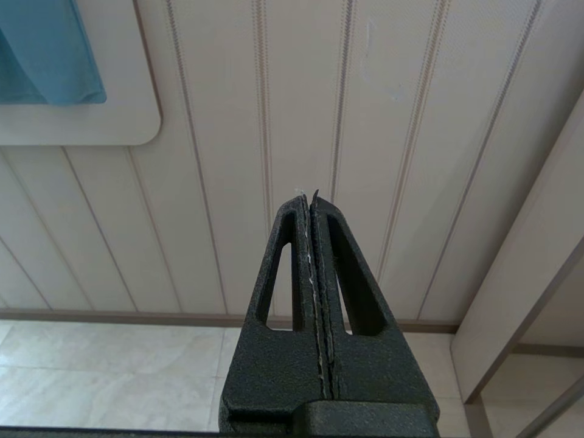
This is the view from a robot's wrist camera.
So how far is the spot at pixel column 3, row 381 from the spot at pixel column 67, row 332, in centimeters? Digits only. 17.3
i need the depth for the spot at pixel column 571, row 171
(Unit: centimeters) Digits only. 56.7
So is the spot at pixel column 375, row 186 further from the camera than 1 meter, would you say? No
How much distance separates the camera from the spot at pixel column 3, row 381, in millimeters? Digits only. 900
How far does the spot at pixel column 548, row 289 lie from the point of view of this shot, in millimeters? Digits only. 610
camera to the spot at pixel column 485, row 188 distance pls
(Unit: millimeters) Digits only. 709
